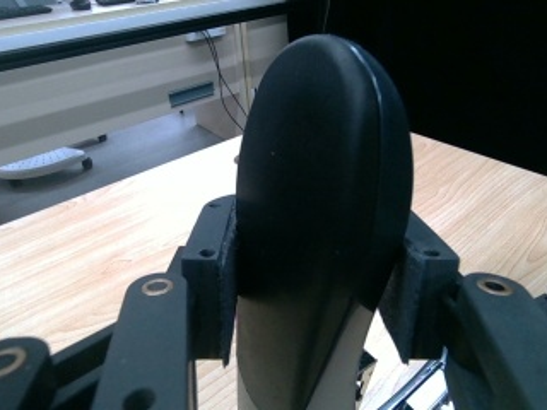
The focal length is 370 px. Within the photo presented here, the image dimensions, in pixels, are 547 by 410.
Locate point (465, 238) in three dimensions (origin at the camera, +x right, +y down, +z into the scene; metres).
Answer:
(0.206, 0.036, 0.402)

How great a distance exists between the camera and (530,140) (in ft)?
3.47

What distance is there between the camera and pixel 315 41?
75mm

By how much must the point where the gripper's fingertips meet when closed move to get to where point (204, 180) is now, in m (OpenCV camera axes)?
(-0.108, -0.044, 0.425)

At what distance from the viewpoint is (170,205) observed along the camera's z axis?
48.9cm

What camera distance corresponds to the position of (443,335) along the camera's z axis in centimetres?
7.6

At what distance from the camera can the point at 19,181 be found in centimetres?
178.0

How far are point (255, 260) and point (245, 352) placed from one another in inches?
1.18

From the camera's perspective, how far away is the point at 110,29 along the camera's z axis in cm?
104.1

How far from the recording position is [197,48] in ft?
4.88

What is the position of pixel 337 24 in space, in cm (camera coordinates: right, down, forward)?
(23.9, -67.6, 138.9)

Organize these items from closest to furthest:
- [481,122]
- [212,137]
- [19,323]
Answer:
[19,323] → [481,122] → [212,137]

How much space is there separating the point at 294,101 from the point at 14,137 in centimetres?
148.8

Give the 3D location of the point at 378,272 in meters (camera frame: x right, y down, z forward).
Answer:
(0.022, 0.014, 0.077)

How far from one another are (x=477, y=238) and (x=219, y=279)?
1.305ft

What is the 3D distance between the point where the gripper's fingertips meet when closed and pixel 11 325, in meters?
0.36

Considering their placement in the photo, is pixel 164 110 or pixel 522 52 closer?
pixel 522 52

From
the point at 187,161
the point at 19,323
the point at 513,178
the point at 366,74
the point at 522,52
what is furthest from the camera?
the point at 522,52

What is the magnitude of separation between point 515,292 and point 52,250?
0.47 metres

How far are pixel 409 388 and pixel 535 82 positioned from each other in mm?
1052

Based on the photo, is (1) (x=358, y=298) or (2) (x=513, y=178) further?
(2) (x=513, y=178)

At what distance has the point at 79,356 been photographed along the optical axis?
0.206 ft

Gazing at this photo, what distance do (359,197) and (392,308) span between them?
1.33 inches

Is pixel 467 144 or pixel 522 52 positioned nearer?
pixel 522 52

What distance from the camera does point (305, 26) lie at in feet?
4.65

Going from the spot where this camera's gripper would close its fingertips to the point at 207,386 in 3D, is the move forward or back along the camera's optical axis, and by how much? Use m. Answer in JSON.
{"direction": "forward", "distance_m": 0.169}

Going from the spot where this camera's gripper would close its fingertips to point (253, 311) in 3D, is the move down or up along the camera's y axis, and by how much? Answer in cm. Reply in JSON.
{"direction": "down", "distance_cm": 2.0}
